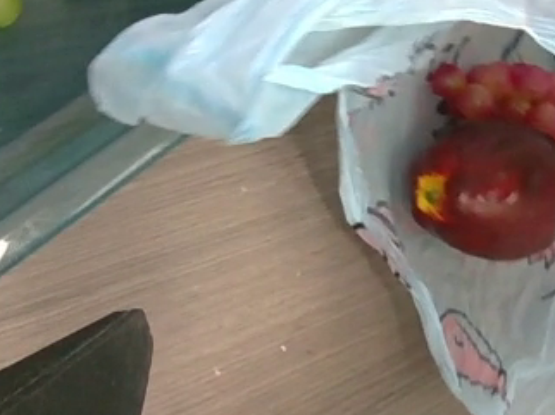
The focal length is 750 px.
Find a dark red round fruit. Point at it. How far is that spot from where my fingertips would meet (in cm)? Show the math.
Where the fingertips would meet: pixel (357, 328), depth ≈ 14.9 cm
Dark red round fruit: pixel (493, 178), depth ≈ 35.9 cm
Ahead = object depth - fingertip depth = 35.9 - 14.9 = 21.0 cm
Right of the fingertips ≈ 6.1 cm
Down from the fingertips ≈ -4.6 cm
Distance = √(ahead² + right² + down²) = √(21.0² + 6.1² + (-4.6)²) = 22.3 cm
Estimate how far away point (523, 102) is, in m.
0.400
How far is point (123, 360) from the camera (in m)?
0.134
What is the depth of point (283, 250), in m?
0.364
